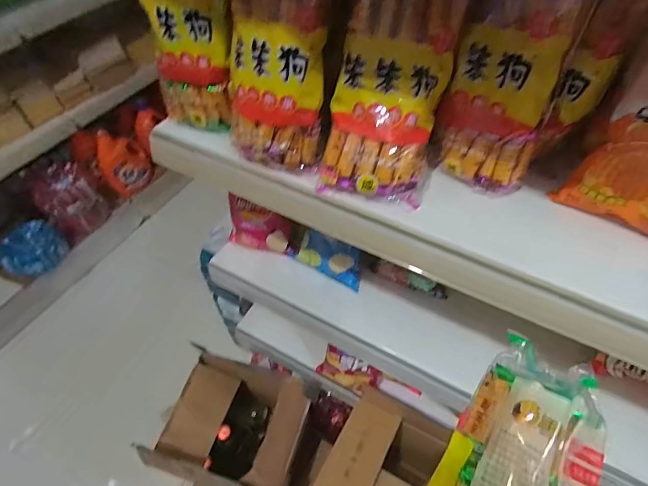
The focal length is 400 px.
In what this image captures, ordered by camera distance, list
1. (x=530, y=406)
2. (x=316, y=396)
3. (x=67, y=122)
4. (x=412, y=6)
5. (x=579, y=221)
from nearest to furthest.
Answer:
(x=530, y=406)
(x=412, y=6)
(x=579, y=221)
(x=316, y=396)
(x=67, y=122)

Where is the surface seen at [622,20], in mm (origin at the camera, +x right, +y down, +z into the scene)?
(300, -223, 396)

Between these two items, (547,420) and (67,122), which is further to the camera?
(67,122)

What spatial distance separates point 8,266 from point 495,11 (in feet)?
5.37

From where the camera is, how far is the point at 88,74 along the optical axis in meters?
1.38

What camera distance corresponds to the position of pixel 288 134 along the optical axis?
500 millimetres

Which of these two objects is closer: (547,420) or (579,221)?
(547,420)

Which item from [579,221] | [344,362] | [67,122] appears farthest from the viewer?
[67,122]

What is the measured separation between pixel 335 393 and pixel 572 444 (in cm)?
90.2

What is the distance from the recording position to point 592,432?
12.77 inches

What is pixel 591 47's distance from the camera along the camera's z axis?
0.41 metres

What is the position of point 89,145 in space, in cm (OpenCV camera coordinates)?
(-82.9, -34.6, 146.0)

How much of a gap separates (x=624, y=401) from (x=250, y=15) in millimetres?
803

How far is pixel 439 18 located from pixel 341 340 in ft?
2.60

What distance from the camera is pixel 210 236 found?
1.06 metres

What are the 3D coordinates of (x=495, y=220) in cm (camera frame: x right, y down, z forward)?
(26.5, -3.4, 61.5)

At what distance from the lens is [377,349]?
3.451 ft

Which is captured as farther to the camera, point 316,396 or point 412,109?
point 316,396

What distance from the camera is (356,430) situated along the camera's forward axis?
899mm

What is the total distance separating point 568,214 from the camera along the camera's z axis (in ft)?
1.89

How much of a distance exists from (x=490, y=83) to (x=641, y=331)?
0.33m

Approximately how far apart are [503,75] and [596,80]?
0.357 feet

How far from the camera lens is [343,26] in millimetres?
443
